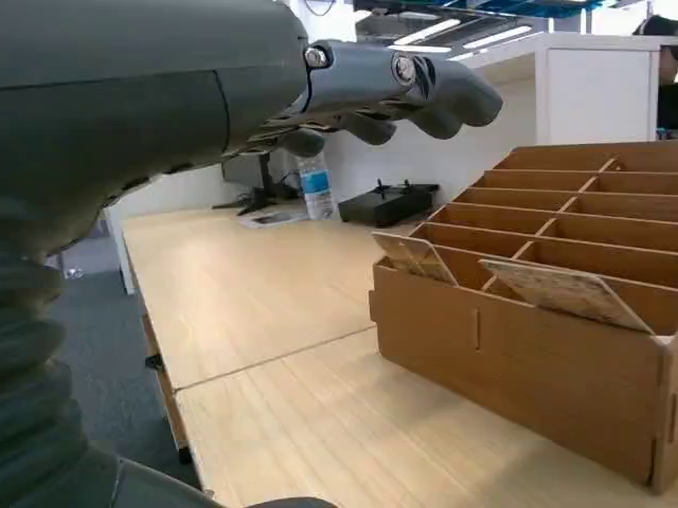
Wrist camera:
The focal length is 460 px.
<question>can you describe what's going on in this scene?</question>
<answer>a dark robotic hand and arm reach in from the left over a light wood table in what looks like an office. on the table there's a brown divided organizer with a couple of flat cards leaning in its front slots. further back there's a water bottle, a black case and some white partitions.</answer>
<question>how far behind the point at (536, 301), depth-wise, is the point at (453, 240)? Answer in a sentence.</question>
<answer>From the camera, the point at (453, 240) is more distant than the point at (536, 301) by 11.7 centimetres.</answer>
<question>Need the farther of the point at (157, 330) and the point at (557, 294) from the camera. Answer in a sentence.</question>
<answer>Of the point at (157, 330) and the point at (557, 294), the one farther from the camera is the point at (157, 330).</answer>
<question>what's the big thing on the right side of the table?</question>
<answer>it's a brown box split into lots of open compartments.</answer>
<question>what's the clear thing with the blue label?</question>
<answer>a plastic water bottle</answer>
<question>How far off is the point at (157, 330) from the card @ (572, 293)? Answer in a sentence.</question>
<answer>The vector from the card @ (572, 293) to the point at (157, 330) has a length of 38.3 centimetres.</answer>
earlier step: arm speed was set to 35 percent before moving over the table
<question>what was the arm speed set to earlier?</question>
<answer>the arm speed was set to 35 percent.</answer>
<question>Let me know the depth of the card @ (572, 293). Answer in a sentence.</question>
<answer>Relative to the camera, the card @ (572, 293) sits at a depth of 18.5 centimetres.</answer>
